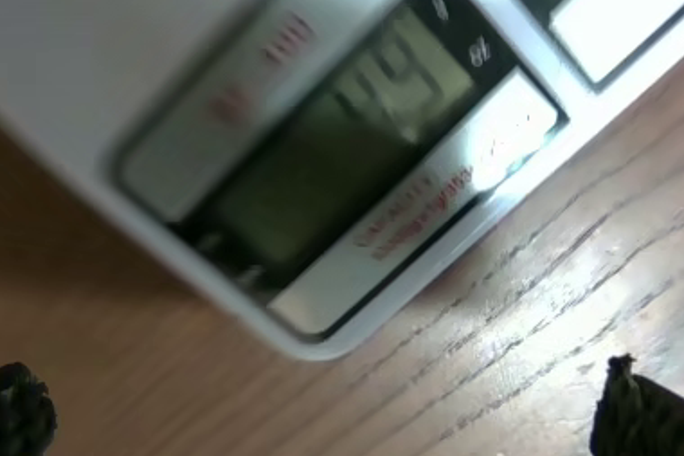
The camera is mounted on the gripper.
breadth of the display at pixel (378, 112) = 21 millimetres
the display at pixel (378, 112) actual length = 51 millimetres
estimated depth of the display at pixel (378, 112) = 107 millimetres
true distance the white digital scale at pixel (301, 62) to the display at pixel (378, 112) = 17 millimetres
